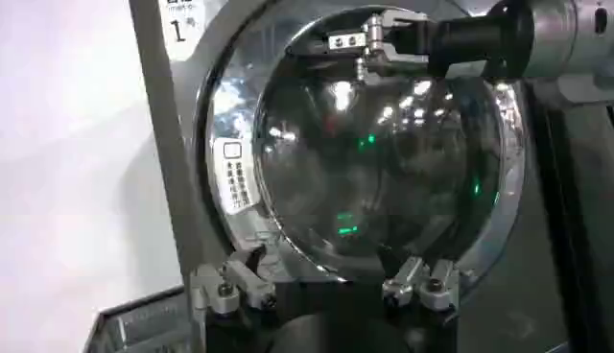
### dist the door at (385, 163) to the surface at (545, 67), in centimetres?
30.3

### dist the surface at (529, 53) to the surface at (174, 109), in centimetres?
43.3

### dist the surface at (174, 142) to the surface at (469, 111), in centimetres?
48.1

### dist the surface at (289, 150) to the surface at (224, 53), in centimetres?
17.6

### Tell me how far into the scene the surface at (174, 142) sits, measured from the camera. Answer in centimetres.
47.0

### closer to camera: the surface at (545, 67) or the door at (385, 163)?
surface at (545, 67)

